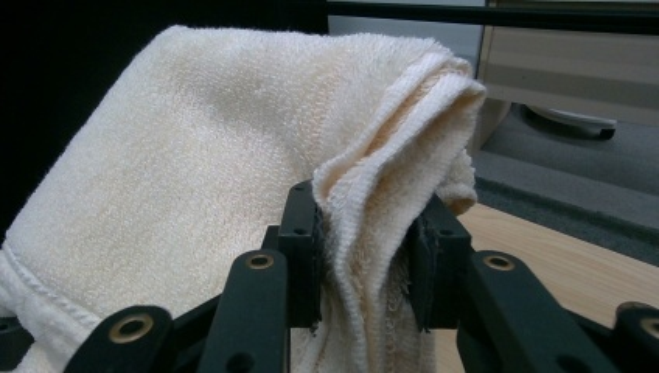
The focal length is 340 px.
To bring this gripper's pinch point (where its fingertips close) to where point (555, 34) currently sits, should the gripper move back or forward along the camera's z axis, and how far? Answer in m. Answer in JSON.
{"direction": "forward", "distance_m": 0.970}

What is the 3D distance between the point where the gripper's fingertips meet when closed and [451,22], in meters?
1.095

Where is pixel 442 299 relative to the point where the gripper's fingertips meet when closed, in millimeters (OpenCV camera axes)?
(16, 19, -37)

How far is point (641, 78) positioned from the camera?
101.6cm

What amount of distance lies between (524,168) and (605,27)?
0.730 meters

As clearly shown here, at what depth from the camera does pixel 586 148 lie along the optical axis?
4.915 feet

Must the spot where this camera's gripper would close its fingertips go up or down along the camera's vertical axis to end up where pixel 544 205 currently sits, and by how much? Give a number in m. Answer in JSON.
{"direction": "down", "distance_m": 0.069}

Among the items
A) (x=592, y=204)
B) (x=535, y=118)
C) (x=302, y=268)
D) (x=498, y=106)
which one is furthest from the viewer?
(x=535, y=118)

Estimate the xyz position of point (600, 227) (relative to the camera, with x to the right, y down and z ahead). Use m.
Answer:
(0.951, 0.146, 1.172)

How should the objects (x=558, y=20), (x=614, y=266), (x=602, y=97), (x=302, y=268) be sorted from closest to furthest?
(x=302, y=268)
(x=614, y=266)
(x=558, y=20)
(x=602, y=97)

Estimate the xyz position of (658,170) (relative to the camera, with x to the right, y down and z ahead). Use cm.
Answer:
(131.1, -6.3, 133.8)

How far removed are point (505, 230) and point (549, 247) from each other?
5.1 centimetres

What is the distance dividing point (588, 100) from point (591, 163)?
16.40 inches

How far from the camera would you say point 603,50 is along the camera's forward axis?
1.032m

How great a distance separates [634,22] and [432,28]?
641 mm

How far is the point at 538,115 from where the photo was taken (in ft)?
5.757

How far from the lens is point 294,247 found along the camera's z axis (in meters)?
0.074

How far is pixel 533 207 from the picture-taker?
127.8 cm

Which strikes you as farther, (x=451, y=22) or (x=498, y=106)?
(x=498, y=106)

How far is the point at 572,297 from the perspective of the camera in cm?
35.4

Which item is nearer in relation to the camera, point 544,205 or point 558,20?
point 558,20

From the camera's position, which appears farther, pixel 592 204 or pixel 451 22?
pixel 592 204

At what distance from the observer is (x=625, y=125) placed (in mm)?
1603

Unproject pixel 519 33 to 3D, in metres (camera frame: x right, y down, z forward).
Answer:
(0.647, -0.517, 1.136)

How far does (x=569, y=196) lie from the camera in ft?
4.185

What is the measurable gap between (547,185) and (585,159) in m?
0.270

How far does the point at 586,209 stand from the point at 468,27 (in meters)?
0.789
